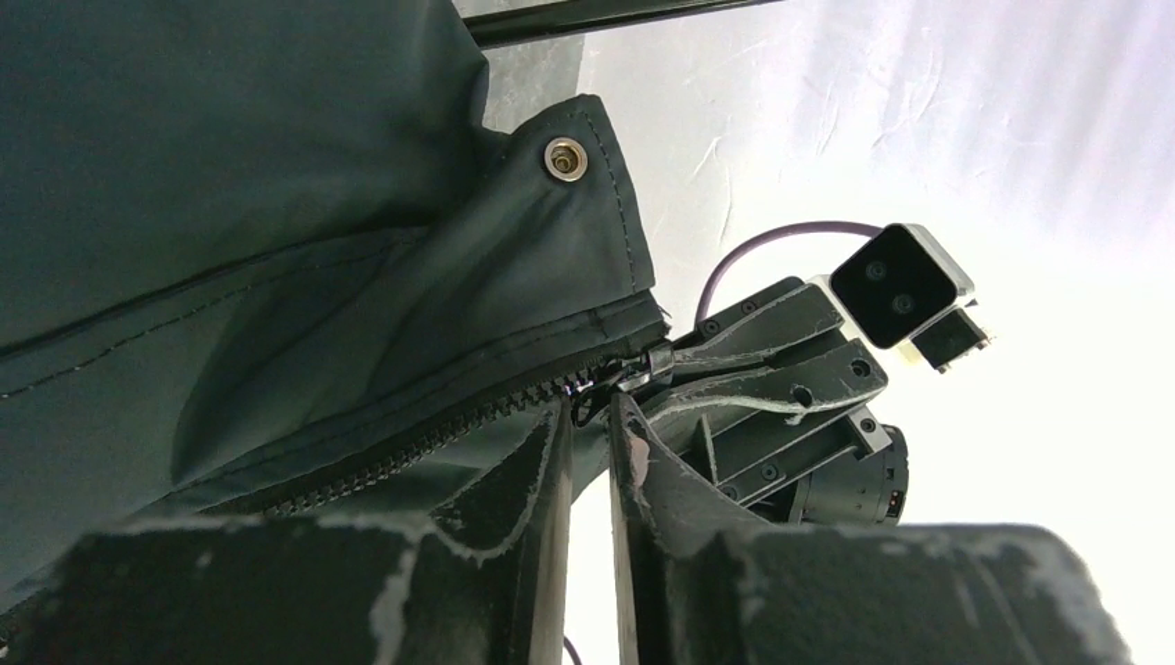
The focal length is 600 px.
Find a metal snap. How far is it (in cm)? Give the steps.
Pixel: (564, 158)
Opposite edges: (549, 143), (581, 175)
Apparent span = sqrt((581 - 549)^2 + (175 - 143)^2) = 45 px
Actual span ≈ 1.1 cm
Depth = focal length * actual span / apparent span = 600 * 1.1 / 45 = 14.7 cm
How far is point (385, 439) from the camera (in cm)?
14.1
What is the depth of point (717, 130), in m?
0.592
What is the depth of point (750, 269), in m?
0.614
